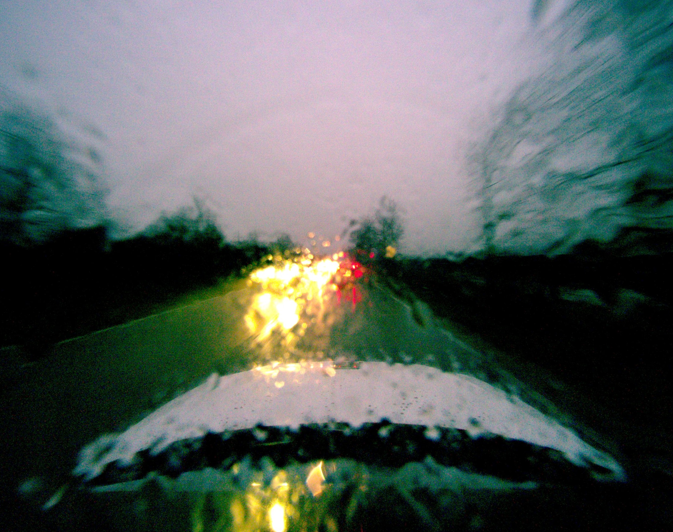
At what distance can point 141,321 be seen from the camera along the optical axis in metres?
7.44

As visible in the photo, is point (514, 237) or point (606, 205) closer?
point (606, 205)

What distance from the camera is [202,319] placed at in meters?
7.21

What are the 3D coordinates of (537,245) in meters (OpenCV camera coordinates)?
(6.87, -0.69, 9.12)

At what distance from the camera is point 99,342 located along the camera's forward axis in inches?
211

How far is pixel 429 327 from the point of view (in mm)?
6279

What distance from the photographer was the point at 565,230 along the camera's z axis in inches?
275

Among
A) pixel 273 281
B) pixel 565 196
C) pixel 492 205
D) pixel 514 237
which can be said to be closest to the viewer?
pixel 565 196

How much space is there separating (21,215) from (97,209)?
2256 millimetres

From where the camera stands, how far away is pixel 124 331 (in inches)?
245

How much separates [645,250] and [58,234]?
18.2 metres

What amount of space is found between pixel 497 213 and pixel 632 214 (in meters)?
6.96

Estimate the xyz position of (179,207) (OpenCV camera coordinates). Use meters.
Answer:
(-11.27, -4.13, 19.13)

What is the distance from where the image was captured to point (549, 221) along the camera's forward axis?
989cm

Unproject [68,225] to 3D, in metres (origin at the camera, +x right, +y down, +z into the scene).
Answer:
(-11.37, -1.71, 11.35)

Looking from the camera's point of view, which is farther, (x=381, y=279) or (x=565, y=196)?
(x=381, y=279)

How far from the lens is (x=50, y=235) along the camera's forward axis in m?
10.5

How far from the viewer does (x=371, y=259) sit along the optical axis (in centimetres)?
1931

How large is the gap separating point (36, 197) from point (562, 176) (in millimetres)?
18023

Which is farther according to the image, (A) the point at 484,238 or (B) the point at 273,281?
(B) the point at 273,281

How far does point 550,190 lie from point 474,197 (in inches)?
110

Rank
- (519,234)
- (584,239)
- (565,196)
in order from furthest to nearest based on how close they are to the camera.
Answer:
1. (519,234)
2. (565,196)
3. (584,239)

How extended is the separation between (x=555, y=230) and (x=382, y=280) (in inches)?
497
